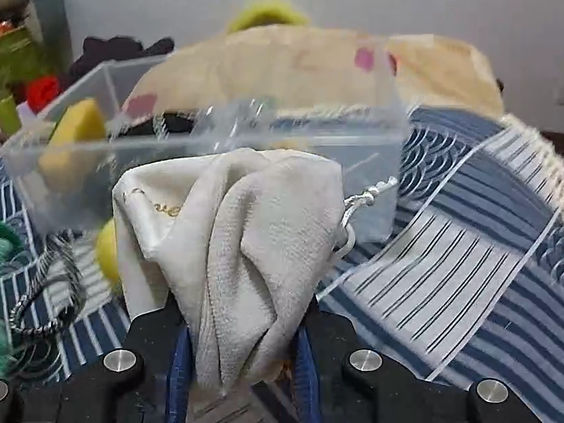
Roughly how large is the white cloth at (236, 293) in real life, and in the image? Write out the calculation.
Actual size: about 5.4 cm
Opposite edges: (224, 154), (244, 381)
Size in pixels = sqrt((244 - 224)^2 + (381 - 154)^2) = 228 px
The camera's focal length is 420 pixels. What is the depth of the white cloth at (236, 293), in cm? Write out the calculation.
Depth = focal length * actual size / size in pixels = 420 * 5.4 / 228 = 9.9 cm
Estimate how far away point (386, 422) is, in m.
0.058
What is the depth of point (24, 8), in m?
1.521
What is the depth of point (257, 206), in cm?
9.2
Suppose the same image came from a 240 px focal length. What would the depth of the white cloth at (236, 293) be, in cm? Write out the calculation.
Depth = focal length * actual size / size in pixels = 240 * 5.4 / 228 = 5.7 cm
